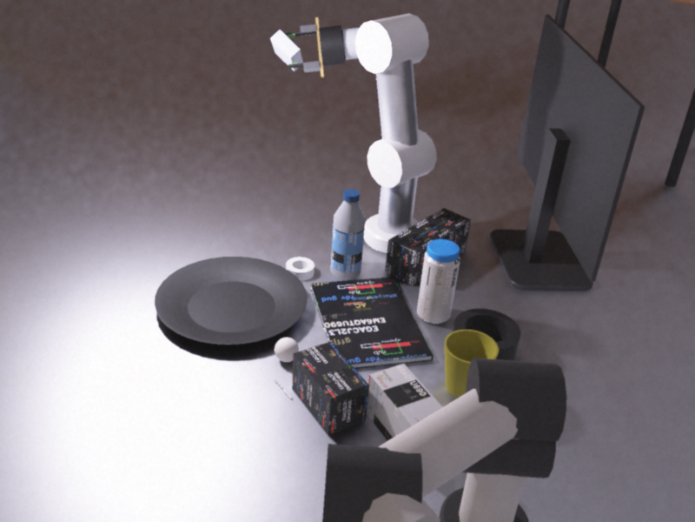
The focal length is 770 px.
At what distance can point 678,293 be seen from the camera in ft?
4.993

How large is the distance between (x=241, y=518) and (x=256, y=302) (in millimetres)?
475

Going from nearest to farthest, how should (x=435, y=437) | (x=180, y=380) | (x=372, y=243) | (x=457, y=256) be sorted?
(x=435, y=437)
(x=180, y=380)
(x=457, y=256)
(x=372, y=243)

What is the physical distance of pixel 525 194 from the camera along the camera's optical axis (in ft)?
6.059

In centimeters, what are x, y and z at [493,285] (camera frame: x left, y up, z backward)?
(-28.6, -4.8, -150.2)

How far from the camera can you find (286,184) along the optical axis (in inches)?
71.29

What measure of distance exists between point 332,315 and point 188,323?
25.2 cm

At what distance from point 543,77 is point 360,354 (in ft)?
2.355

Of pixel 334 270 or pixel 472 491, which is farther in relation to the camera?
pixel 334 270

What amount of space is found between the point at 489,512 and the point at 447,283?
48.5cm

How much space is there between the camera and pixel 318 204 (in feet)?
5.690

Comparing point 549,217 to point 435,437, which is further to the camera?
point 549,217

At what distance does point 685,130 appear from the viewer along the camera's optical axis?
6.106 feet

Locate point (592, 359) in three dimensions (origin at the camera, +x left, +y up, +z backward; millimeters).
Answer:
(-422, -170, -1327)

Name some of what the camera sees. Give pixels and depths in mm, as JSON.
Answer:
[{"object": "box", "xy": [286, 49], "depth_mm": 1634}, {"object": "bottle", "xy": [347, 237], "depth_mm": 1438}, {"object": "jar", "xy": [438, 281], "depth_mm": 1330}]

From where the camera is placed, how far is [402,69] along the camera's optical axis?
1426 mm

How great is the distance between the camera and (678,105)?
2.450 metres

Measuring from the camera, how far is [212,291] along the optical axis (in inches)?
55.84
